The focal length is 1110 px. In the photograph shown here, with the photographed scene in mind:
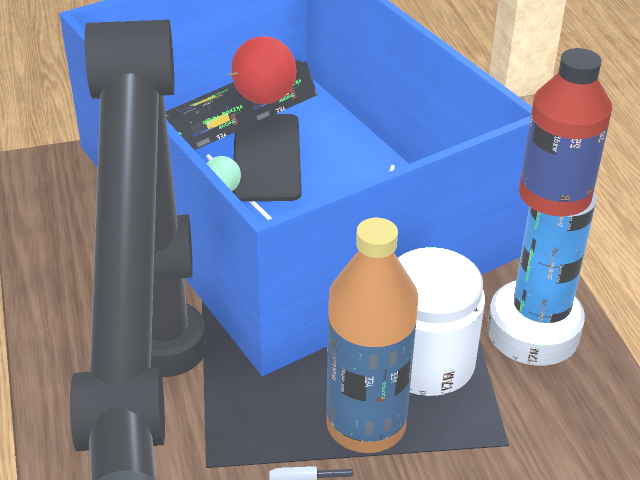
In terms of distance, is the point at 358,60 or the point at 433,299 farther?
the point at 358,60

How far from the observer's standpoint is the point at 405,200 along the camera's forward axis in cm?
95.3

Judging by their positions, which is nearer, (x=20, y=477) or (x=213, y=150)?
(x=20, y=477)

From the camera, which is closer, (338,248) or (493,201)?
(338,248)

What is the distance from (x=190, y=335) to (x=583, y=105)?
38.9 cm

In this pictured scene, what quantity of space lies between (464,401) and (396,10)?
41.5cm

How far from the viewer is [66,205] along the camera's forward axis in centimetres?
116.3

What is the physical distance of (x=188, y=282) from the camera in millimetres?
1074

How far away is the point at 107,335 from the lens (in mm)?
731

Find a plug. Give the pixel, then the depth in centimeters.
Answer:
(307,473), 89.4 centimeters

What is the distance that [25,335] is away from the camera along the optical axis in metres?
1.02

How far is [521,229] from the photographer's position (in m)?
1.08

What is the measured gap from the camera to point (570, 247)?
0.93 m

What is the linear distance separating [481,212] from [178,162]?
0.926 ft

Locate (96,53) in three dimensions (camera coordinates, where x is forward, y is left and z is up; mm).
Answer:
(750, 151, 126)

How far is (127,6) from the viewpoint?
115.4 cm

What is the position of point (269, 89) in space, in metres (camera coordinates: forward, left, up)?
(1.144, 0.052, 0.156)

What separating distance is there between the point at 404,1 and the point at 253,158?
203.9 cm
